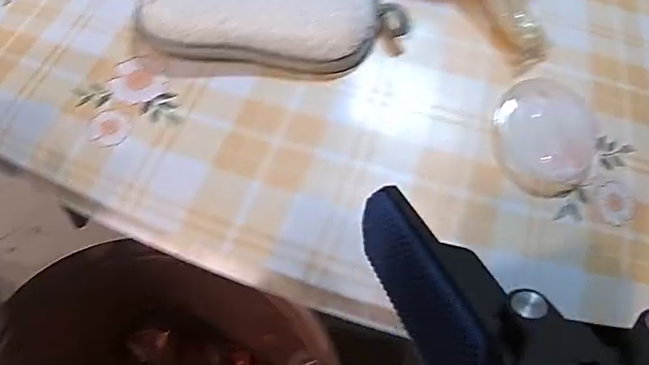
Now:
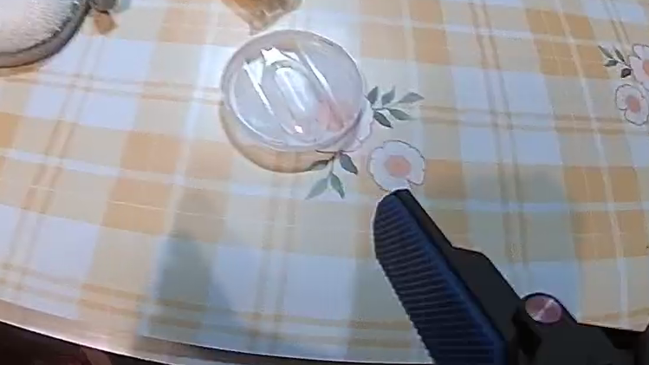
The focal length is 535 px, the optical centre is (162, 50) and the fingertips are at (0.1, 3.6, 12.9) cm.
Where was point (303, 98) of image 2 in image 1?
[553, 138]
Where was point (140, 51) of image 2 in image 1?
[428, 77]
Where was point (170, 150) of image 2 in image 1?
[455, 167]
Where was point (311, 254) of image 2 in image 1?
[556, 264]
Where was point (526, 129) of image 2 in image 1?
out of view
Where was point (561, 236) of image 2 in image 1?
out of view
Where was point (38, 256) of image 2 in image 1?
[344, 246]
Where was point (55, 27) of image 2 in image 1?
[356, 44]
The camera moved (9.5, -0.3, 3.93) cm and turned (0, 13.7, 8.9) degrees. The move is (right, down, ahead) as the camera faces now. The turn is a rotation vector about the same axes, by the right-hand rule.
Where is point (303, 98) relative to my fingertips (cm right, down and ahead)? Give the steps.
In image 1: (553, 138)
Lens distortion: too large to triangulate
Estimated depth ≈ 24.2 cm
Right of the camera ≈ 6.5 cm
Down from the camera ≈ 2.3 cm
Offset = (right, down, depth) − fingertips = (6.5, 2.3, 24.2) − (0.1, 3.6, 12.9) = (6.4, -1.3, 11.3) cm
Between the fingers? no
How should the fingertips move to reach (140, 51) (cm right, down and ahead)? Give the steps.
In image 1: (428, 77)
Lens distortion: too large to triangulate
Estimated depth ≈ 27.5 cm
Right of the camera = (x − centre x) × depth / focal length = (140 − 162) × 27.5 / 535 = -1.1 cm
Down from the camera = (y − centre y) × depth / focal length = (51 − 50) × 27.5 / 535 = 0.1 cm
Offset = (right, down, depth) − fingertips = (-1.1, 0.1, 27.5) − (0.1, 3.6, 12.9) = (-1.2, -3.5, 14.6) cm
Between the fingers? no
